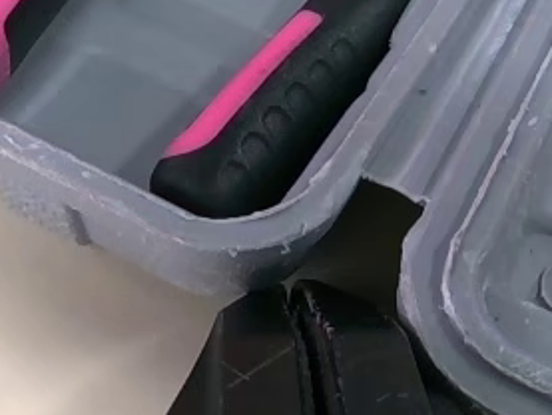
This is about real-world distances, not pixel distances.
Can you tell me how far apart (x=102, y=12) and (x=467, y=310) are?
0.068m

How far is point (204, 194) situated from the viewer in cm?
8.6

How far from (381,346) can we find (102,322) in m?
0.036

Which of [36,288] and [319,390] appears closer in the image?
[319,390]

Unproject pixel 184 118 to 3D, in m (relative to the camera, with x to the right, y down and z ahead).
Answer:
(-0.012, -0.012, 0.104)

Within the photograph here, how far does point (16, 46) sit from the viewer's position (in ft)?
0.336

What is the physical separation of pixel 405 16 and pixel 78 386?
6.1 cm

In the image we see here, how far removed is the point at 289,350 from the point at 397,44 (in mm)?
42

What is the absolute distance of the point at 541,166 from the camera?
0.331ft

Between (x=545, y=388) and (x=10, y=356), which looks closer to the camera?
(x=545, y=388)

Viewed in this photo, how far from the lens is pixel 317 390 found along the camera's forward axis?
74 millimetres

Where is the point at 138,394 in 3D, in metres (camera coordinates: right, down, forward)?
(-0.016, 0.022, 0.091)

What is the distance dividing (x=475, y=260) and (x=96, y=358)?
1.78 inches

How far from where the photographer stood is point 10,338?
0.308ft

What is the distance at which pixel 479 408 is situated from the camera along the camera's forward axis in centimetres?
7.4

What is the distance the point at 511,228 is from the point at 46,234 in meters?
0.056

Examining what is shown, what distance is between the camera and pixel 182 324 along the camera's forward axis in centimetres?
9.3

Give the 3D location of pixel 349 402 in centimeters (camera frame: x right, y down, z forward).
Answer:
(0.6, 1.7, 6.8)

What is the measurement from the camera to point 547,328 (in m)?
0.077

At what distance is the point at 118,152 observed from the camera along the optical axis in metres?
0.101

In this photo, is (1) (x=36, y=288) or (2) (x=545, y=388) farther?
(1) (x=36, y=288)
